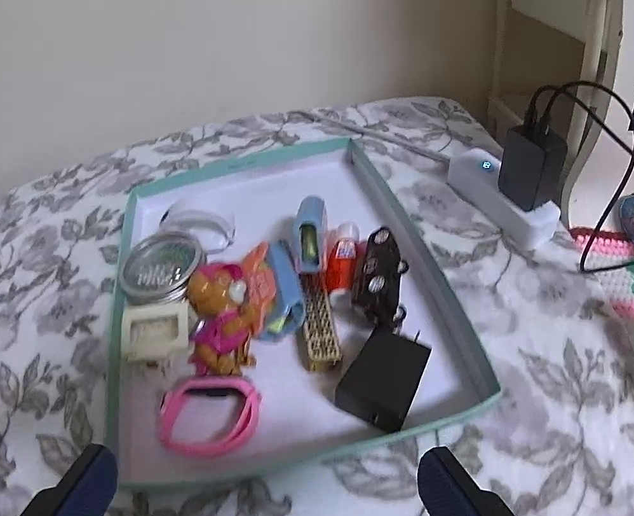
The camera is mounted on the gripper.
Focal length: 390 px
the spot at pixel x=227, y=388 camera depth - 22.5 cm
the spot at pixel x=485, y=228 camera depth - 33.3 cm
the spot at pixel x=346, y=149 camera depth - 40.1 cm
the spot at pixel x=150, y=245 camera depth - 29.8 cm
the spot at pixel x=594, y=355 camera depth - 23.7 cm
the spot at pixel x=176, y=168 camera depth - 44.2 cm
